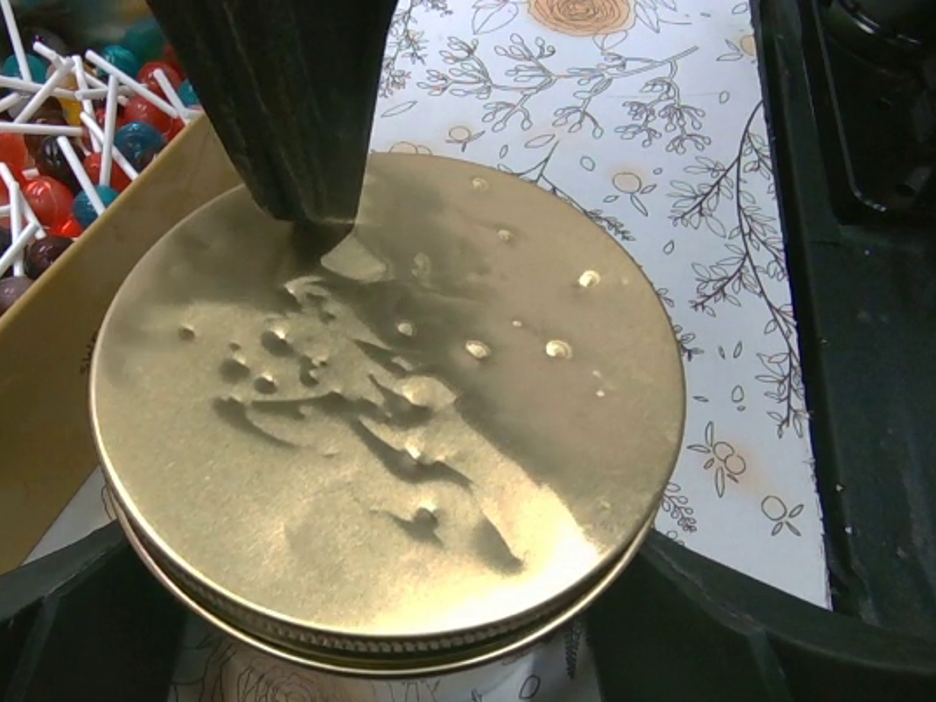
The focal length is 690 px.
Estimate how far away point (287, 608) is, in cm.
7.7
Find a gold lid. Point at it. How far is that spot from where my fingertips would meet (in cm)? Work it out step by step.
Where the fingertips would meet: at (384, 508), depth ≈ 14.9 cm
Gold lid: at (392, 444), depth ≈ 8.7 cm
Ahead = object depth − fingertip depth = 8.7 − 14.9 = -6.2 cm
Right of the fingertips ≈ 0.1 cm
Down from the fingertips ≈ -1.6 cm
Straight-line distance = √(ahead² + right² + down²) = √((-6.2)² + 0.1² + (-1.6)²) = 6.4 cm
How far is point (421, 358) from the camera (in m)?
0.093
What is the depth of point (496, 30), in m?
0.244
